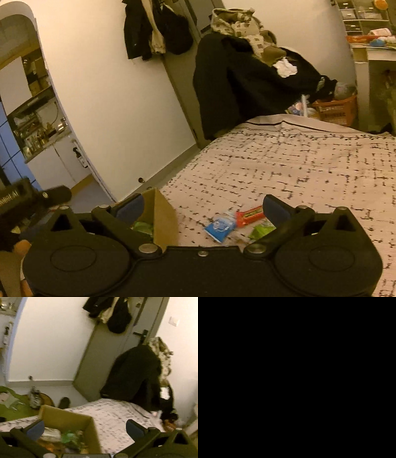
* **the patterned bed cover at column 113, row 413 vs the open cardboard box at column 67, row 418 closest:** open cardboard box
* **depth to the spot at pixel column 51, row 323 (inches):** 43.3
* **more distant: the door at column 103, row 359 or the black coat at column 133, row 373:** door
* **d(the spot at pixel column 44, row 363, the door at column 103, row 359) (inches):** 26.8
